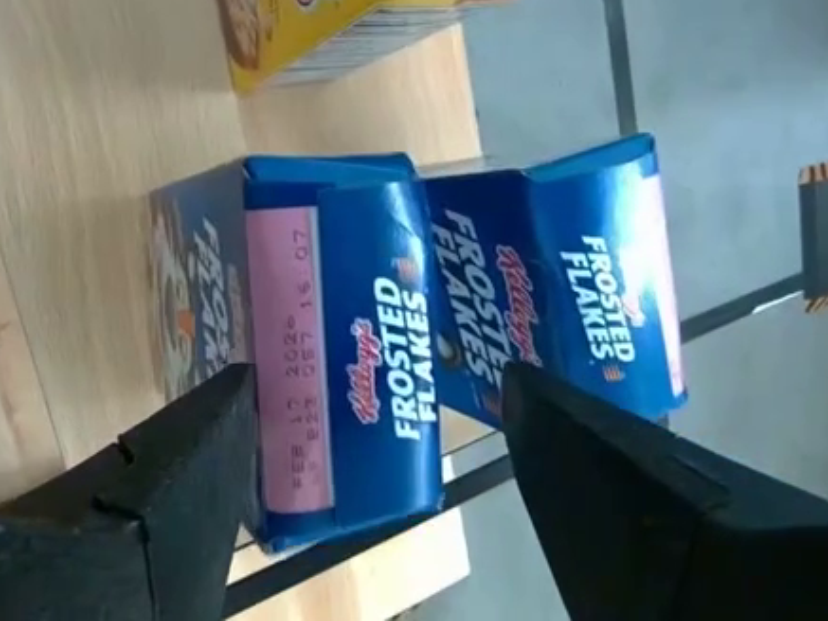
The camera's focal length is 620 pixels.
Against the blue cereal box at column 550, row 231, is the yellow cereal box at column 330, row 2 positioned right or left in this shot?
Left
If the gripper were moved 2 centimeters forward, would its fingertips pass beyond the blue cereal box at column 550, row 231?
No
Which vertical direction in the image is the blue cereal box at column 550, row 231 from the yellow cereal box at column 330, row 2? Answer up or down.
Down
